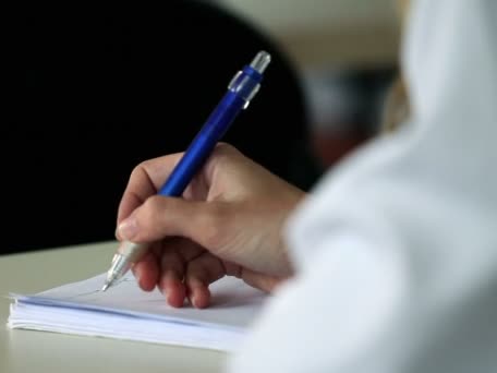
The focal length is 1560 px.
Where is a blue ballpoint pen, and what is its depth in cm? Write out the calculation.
Pixel: (197, 154)
Edge pixels: (104, 289), (267, 53)
Apparent span = √((267 − 104)² + (289 − 53)²) = 287 px
True span ≈ 13.7 cm
Depth = focal length × true span ÷ apparent span = 1560 × 13.7 ÷ 287 = 74.5 cm
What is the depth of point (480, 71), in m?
0.484
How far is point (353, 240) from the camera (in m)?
0.476
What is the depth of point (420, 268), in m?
0.467
